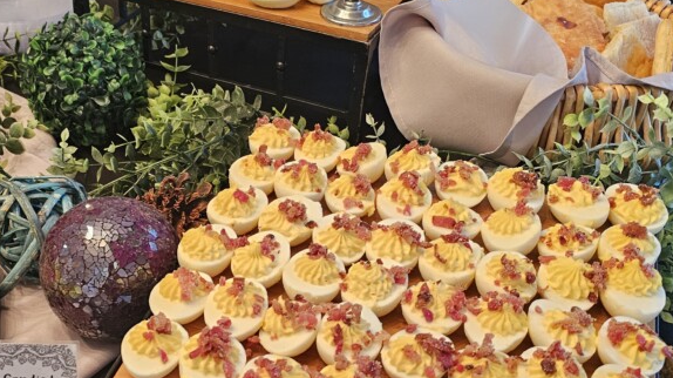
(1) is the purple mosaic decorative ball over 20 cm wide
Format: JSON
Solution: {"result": false}
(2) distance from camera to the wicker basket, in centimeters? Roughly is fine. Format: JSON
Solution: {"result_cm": 118}
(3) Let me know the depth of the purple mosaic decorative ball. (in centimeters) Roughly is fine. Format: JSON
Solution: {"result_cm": 103}
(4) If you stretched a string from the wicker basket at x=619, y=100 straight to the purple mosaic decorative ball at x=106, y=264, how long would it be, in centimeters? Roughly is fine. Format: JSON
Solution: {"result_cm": 52}
